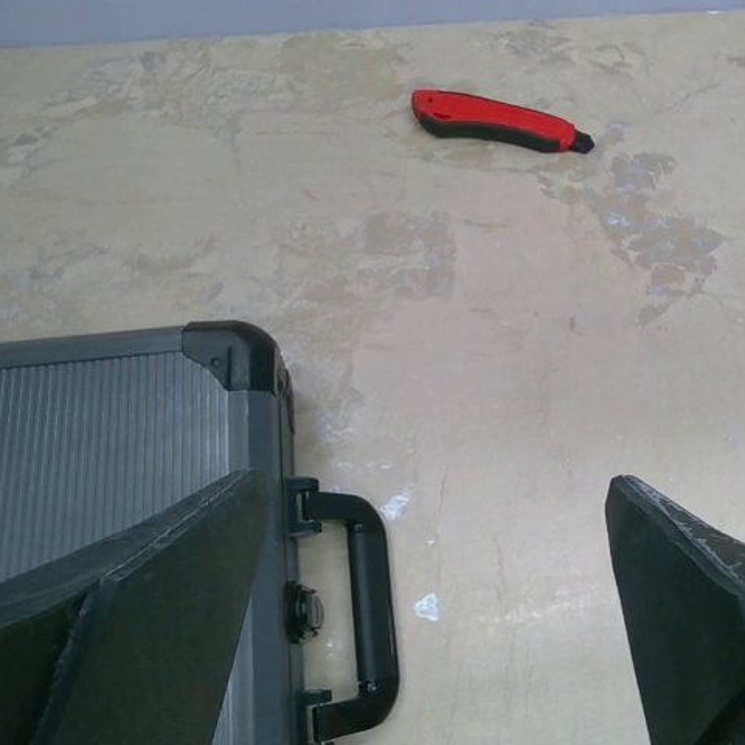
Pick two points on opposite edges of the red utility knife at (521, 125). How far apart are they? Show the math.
Actual span: about 15.2 cm
Edges: (413, 109), (586, 135)
Span in pixels = sqrt((586 - 413)^2 + (135 - 109)^2) = 175 px
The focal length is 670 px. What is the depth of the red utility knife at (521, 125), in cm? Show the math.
Distance from the camera = focal length * actual span / span in pixels = 670 * 15.2 / 175 = 58.2 cm
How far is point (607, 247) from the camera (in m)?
0.551
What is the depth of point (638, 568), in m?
0.120
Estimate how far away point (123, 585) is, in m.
0.086
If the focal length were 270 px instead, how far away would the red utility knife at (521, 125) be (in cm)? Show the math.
Distance from the camera = focal length * actual span / span in pixels = 270 * 15.2 / 175 = 23.5 cm
